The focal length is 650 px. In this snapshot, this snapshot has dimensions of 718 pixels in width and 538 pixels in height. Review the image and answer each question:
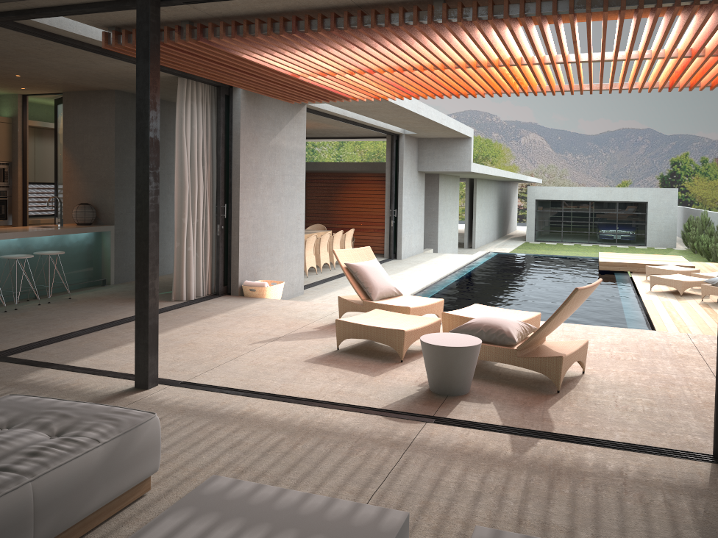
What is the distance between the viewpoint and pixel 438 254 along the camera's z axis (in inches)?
728

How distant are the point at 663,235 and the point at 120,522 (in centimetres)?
3148

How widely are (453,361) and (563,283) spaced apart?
903cm

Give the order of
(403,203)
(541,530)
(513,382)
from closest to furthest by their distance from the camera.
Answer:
1. (541,530)
2. (513,382)
3. (403,203)

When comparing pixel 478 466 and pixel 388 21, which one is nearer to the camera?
pixel 478 466

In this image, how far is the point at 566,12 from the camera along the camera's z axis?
14.6 ft

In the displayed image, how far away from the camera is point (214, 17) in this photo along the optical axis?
5313 millimetres

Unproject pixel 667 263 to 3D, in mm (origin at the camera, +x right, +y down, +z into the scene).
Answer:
(7078, -135, 14973)

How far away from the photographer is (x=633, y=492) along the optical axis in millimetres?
3441

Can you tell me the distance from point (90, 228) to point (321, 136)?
30.9 ft

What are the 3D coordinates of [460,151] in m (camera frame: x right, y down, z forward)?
(2.78, -3.20, 17.53)

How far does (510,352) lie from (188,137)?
5287 mm

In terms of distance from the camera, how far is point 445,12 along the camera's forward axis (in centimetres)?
465

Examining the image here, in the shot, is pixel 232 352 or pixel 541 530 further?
pixel 232 352

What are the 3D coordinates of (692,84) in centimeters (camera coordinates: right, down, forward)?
(384, -212, 734)

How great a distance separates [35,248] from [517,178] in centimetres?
2268

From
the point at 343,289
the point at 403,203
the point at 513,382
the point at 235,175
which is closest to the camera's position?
the point at 513,382

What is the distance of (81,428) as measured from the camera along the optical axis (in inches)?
121

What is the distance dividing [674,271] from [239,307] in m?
9.35

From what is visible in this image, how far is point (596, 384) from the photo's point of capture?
5.36 meters

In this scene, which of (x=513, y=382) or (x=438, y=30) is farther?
(x=513, y=382)

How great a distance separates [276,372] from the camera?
18.1 ft

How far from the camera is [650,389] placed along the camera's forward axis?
523 cm
